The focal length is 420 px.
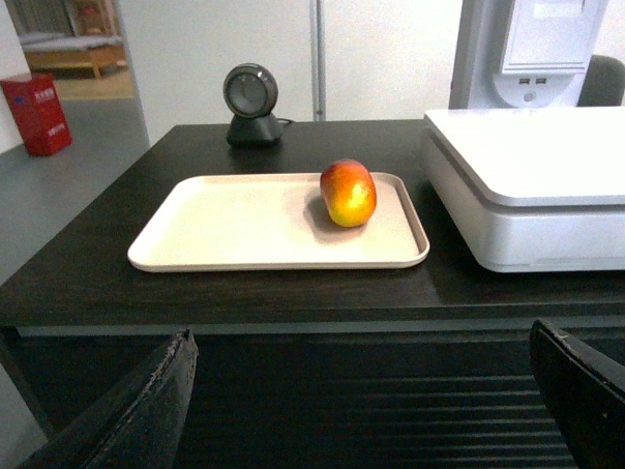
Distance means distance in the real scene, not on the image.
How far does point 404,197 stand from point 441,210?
0.160ft

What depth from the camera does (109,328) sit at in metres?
0.37

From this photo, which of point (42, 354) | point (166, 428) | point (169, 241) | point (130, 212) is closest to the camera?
point (166, 428)

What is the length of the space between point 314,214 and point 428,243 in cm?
14.0

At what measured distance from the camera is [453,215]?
17.19 inches

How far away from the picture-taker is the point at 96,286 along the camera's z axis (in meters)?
0.39

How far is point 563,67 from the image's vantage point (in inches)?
22.62

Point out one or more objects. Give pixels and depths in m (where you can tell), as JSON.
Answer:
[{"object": "round black scanner", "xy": [253, 101], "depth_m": 0.709}, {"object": "mango", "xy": [347, 191], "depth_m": 0.442}, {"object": "white scale", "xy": [541, 159]}, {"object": "beige tray", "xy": [242, 227], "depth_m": 0.477}]

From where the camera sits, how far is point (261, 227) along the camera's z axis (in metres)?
0.47

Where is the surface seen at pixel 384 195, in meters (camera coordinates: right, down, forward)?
(0.093, -0.051, 0.534)

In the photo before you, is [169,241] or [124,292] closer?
[124,292]

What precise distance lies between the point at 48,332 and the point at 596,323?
48.7 centimetres

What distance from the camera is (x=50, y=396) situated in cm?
40.8

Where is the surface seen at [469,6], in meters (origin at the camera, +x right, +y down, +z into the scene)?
(0.233, -0.339, 0.611)

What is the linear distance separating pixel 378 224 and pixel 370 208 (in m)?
0.03

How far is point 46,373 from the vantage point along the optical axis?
395 millimetres

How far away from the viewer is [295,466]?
423mm

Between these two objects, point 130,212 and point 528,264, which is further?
point 130,212
